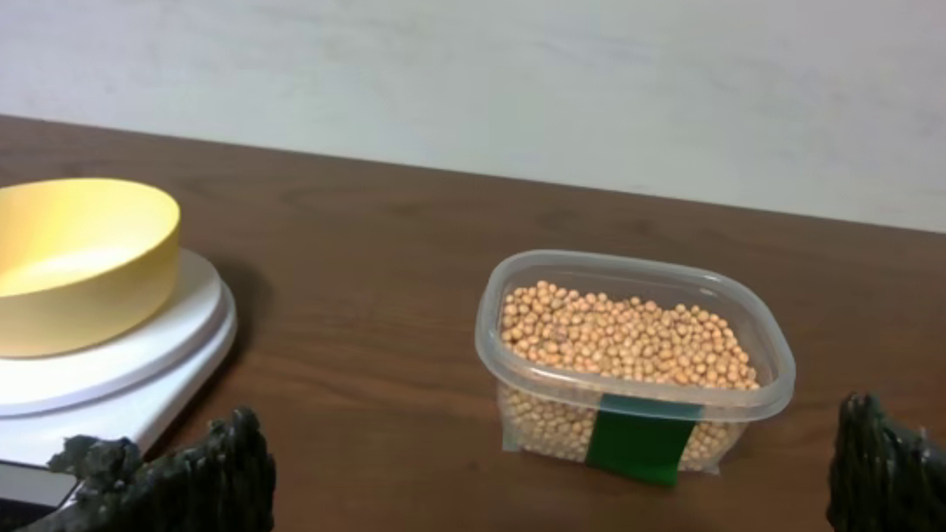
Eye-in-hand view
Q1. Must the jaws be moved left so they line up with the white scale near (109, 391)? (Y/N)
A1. Y

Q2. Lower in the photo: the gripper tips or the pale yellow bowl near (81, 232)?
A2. the gripper tips

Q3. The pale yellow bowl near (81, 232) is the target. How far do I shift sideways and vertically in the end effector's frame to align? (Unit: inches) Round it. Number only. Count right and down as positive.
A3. -10, 2

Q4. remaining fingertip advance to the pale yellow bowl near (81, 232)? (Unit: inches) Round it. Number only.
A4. 9

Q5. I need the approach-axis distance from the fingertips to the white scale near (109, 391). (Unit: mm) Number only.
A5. 145

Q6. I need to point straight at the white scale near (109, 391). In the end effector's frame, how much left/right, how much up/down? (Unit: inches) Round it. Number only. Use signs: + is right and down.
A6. -8, 4

